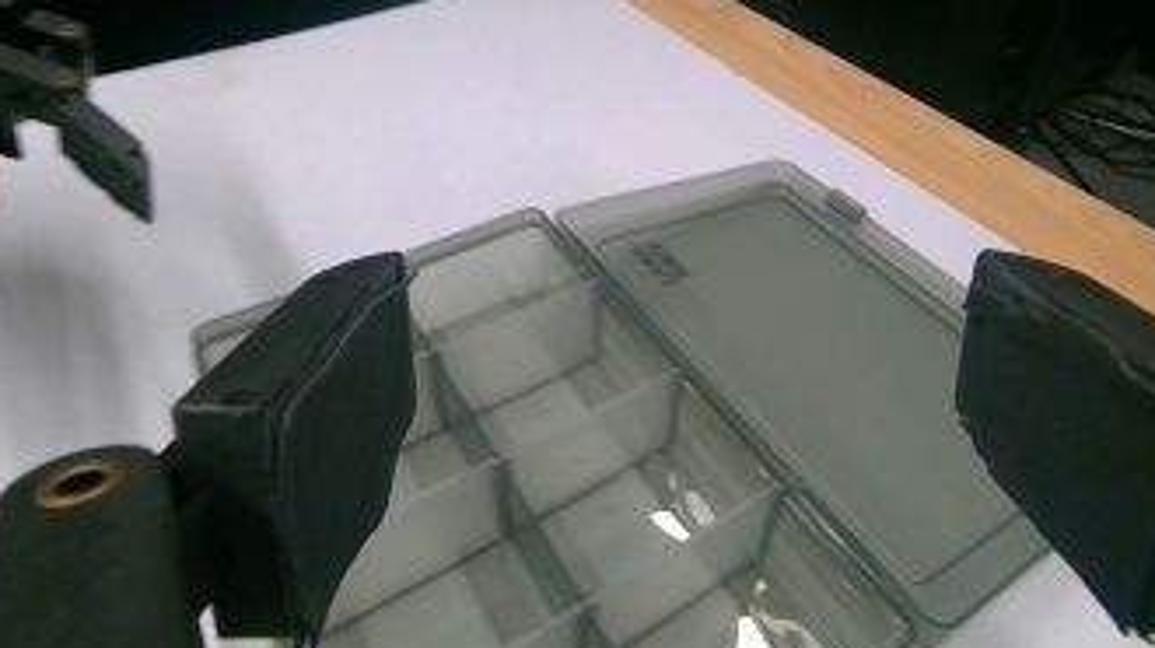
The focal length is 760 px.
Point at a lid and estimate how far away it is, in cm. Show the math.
Location: (789, 355)
Edge pixels: (688, 181), (1035, 561)
Apparent span = sqrt((1035 - 688)**2 + (561 - 181)**2) = 515 px
True span ~ 20.6 cm
Distance from the camera = focal length * true span / apparent span = 760 * 20.6 / 515 = 30.4 cm
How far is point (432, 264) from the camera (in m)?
0.284
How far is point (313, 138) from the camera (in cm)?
41.0
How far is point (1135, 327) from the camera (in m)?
0.074
